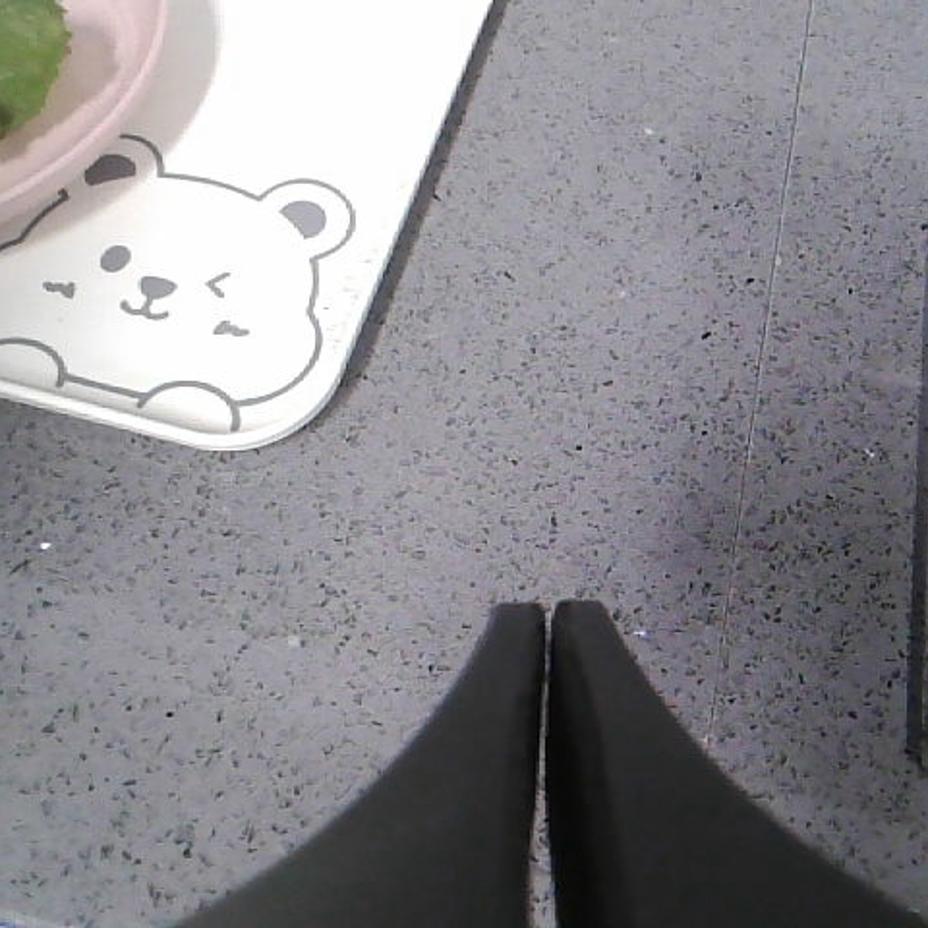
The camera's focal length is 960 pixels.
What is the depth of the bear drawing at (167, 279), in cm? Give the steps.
Physical size ~ 10.4 cm
Edges: (13, 239), (316, 319)
Size in pixels = sqrt((316 - 13)**2 + (319 - 239)**2) = 313 px
Depth = focal length * physical size / size in pixels = 960 * 10.4 / 313 = 31.9 cm
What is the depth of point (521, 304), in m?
0.33
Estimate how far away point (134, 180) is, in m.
0.33
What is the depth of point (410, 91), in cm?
36.5
